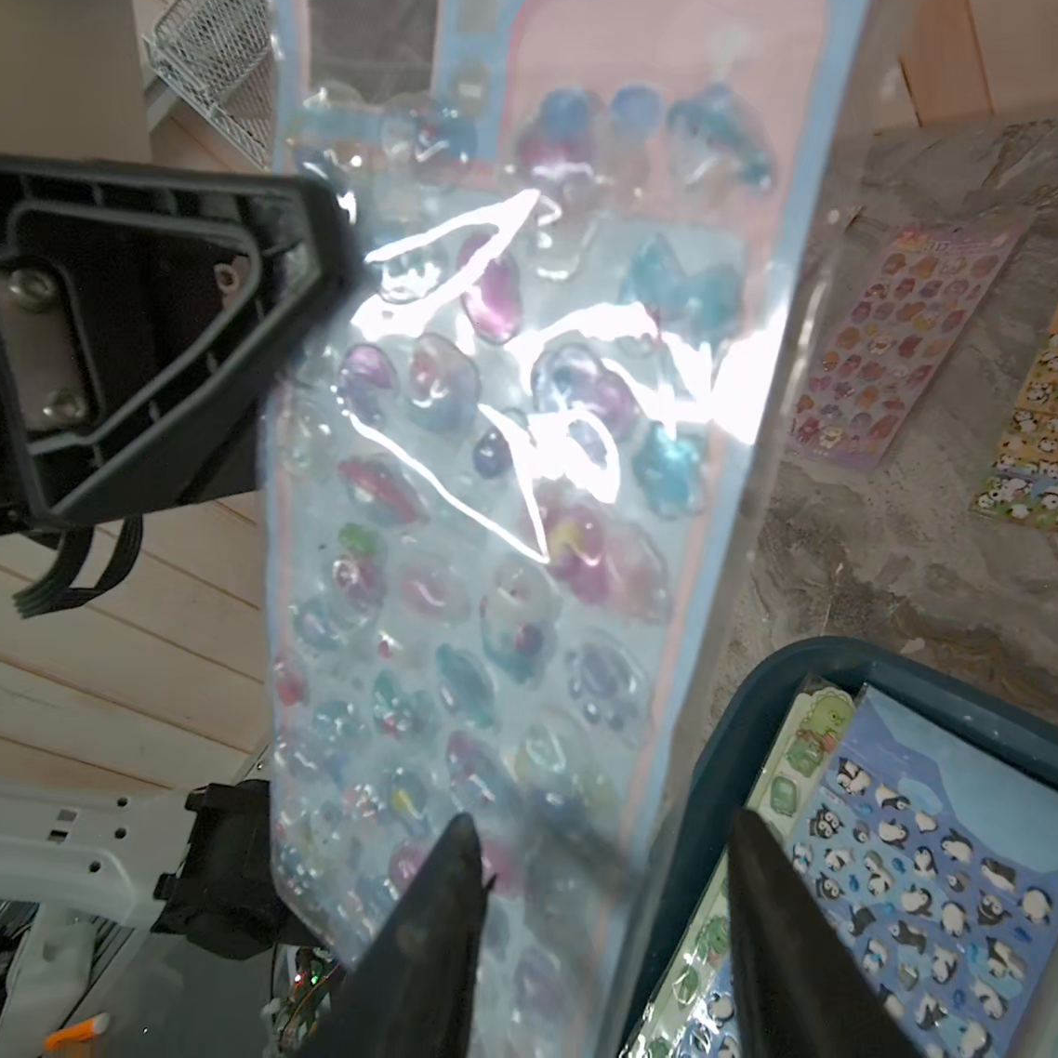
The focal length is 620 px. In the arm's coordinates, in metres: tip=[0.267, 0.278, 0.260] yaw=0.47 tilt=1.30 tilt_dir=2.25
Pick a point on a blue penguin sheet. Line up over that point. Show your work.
Blue penguin sheet: at (945, 858)
Going straight down, the gripper lands at: (612, 848)
Offset right in the picture: about 0.000 m
Offset up in the picture: about 0.048 m
Picture right, in the arm's axes = (cos(yaw), sin(yaw)) = (cos(0.47), sin(0.47)) = (0.892, 0.453)
Picture up, in the arm's axes = (-sin(yaw), cos(yaw)) = (-0.453, 0.892)
Move = offset right * picture right + offset up * picture up = 0.000 * (0.892, 0.453) + 0.048 * (-0.453, 0.892) = (-0.022, 0.043) m
Target = tip + move = (0.267, 0.278) + (-0.022, 0.043) = (0.245, 0.321) m
Length of the move = sqrt((-0.022)^2 + 0.043^2) = 0.048 m
Lined up before moving (within 0.02 m)? 0.048 >= 0.02, so no
